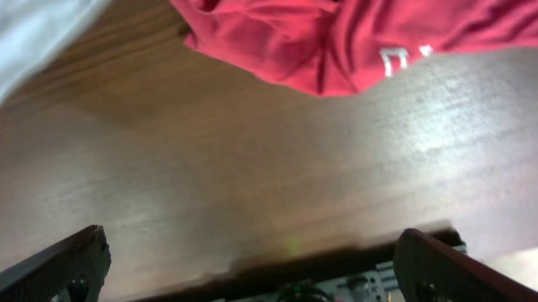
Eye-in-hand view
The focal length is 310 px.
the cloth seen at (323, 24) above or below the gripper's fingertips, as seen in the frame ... above
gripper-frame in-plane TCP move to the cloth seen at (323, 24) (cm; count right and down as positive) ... [+5.5, -4.7]
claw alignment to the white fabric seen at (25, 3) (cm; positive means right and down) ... [-19.4, -6.2]
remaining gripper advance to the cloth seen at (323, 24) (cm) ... 18.2
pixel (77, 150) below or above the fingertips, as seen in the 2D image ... above
